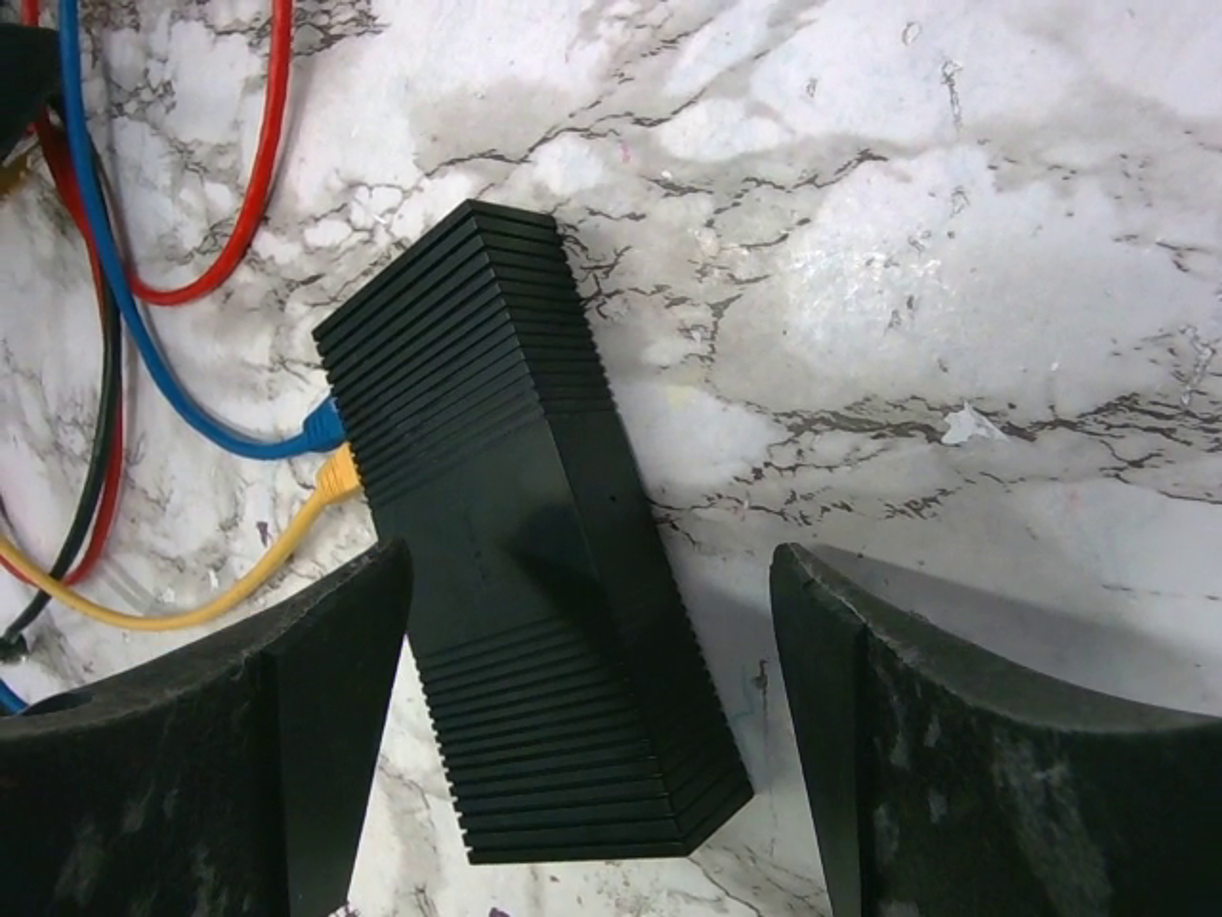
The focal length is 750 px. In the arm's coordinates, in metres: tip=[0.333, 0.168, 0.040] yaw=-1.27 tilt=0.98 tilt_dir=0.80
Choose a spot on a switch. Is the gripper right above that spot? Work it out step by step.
Switch: pixel (516, 497)
Spot straight below the gripper: (589, 561)
Gap right in the picture ≈ -0.018 m
Gap up in the picture ≈ 0.012 m
Picture right, in the arm's axes = (cos(yaw), sin(yaw)) = (cos(-1.27), sin(-1.27)) = (0.296, -0.955)
Picture up, in the arm's axes = (-sin(yaw), cos(yaw)) = (0.955, 0.296)
Move = gap right · picture right + gap up · picture up = -0.018 · (0.296, -0.955) + 0.012 · (0.955, 0.296) = (0.006, 0.021) m
Goal = tip + move = (0.333, 0.168) + (0.006, 0.021) = (0.339, 0.189) m
Length of the move = √(0.006² + 0.021²) = 0.022 m
Lined up (within 0.02 m)? 0.022 ≥ 0.02, so no
